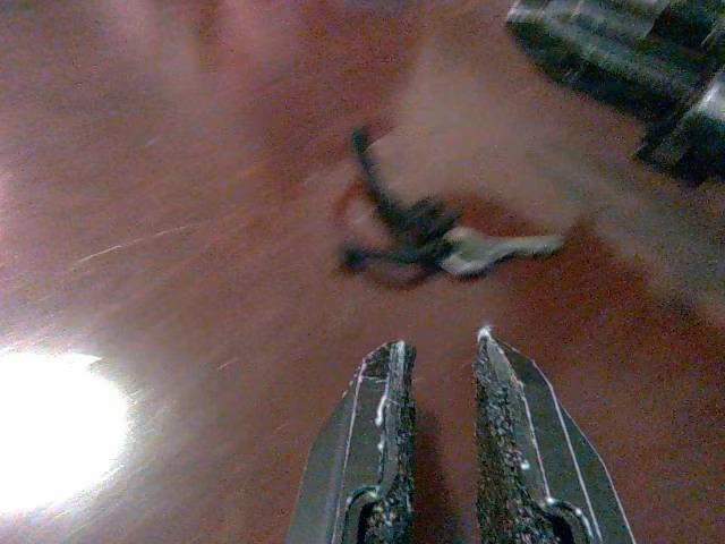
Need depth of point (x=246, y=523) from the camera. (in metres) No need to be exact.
It's roughly 0.10 m from the lens.
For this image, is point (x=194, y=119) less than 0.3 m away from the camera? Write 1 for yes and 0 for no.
1
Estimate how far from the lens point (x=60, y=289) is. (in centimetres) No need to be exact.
13 cm.
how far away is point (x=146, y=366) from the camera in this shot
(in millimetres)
It's 122 mm away.
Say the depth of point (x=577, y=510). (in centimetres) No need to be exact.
6 cm.
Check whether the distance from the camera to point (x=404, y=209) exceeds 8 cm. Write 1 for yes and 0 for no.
1
